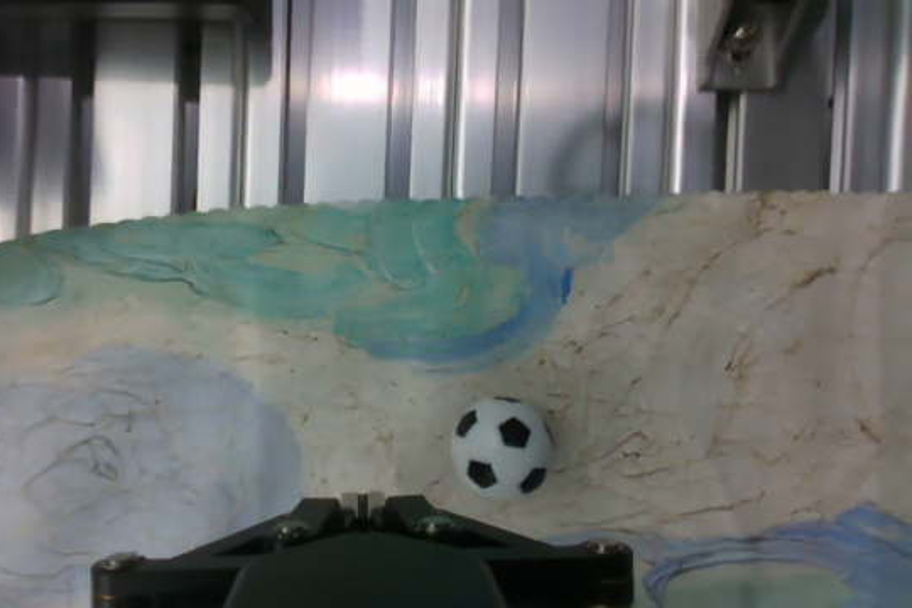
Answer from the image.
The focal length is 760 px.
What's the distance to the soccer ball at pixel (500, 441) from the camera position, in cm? 24.9
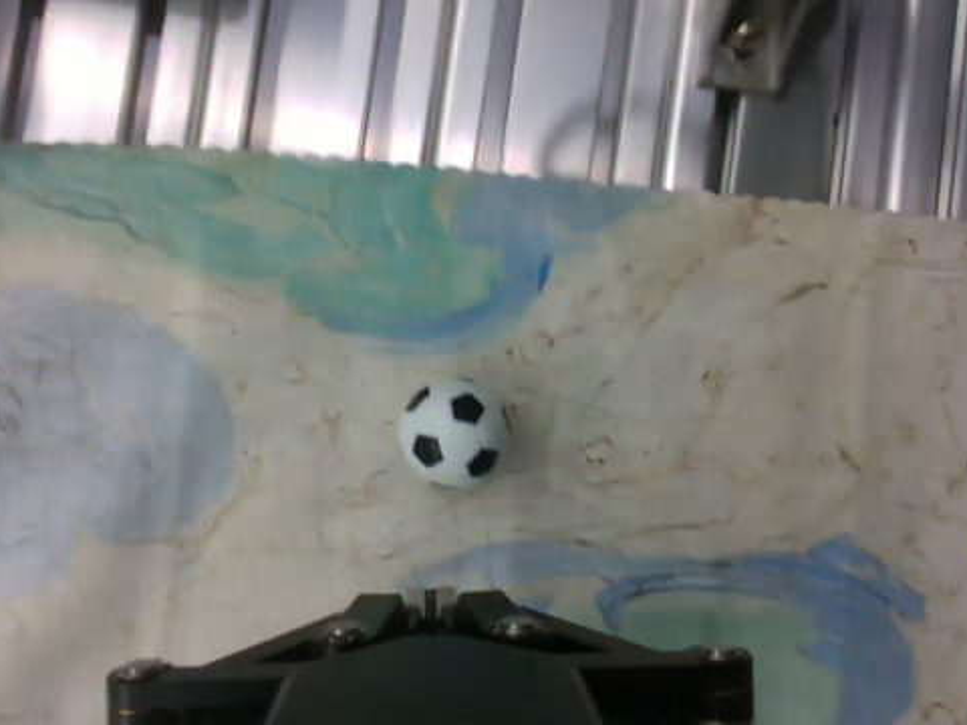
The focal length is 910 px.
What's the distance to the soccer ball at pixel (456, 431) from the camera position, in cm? 27.0
